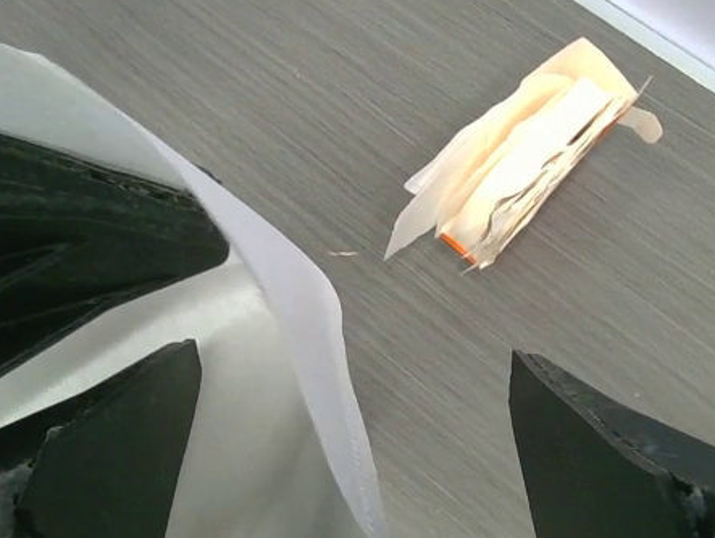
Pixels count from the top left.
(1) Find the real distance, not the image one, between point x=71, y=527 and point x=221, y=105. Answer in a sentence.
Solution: The distance is about 20.6 inches.
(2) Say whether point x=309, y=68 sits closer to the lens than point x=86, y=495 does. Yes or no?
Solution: No
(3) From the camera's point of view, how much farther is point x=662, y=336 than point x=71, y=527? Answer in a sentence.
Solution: That's about 16.1 inches.
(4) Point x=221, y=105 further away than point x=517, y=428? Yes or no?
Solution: Yes
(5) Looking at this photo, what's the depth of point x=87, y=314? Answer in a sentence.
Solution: Its depth is about 5.2 inches.
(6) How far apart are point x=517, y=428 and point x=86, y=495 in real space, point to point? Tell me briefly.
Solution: About 3.6 inches, straight-line.
